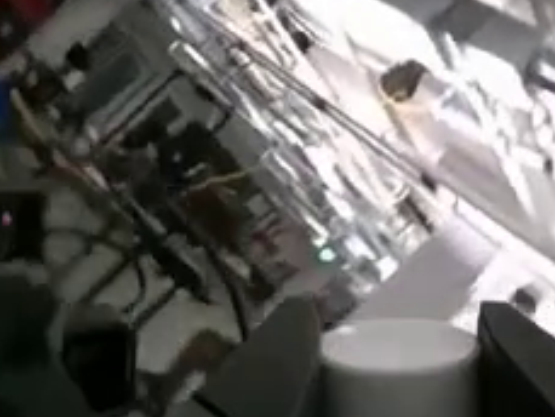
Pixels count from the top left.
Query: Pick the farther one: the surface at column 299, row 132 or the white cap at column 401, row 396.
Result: The surface at column 299, row 132.
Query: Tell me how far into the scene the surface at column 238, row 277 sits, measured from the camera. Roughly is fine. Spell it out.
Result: Five hundred fifty-eight centimetres.
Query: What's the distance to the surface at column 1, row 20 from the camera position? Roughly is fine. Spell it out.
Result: Five hundred eighty-three centimetres.
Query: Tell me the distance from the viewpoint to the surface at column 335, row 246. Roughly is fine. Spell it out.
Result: Five hundred sixty-four centimetres.
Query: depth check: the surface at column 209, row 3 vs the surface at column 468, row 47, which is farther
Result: The surface at column 209, row 3.
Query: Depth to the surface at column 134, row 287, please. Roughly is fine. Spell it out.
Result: Five hundred sixty-five centimetres.
